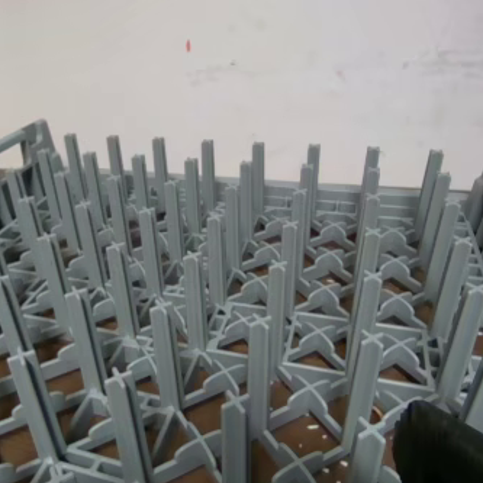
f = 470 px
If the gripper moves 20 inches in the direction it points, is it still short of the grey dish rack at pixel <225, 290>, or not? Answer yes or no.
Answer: no
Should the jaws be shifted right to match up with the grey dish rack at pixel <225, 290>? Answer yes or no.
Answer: yes
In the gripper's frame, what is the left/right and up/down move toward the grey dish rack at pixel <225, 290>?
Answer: right by 1.2 inches and down by 4.3 inches
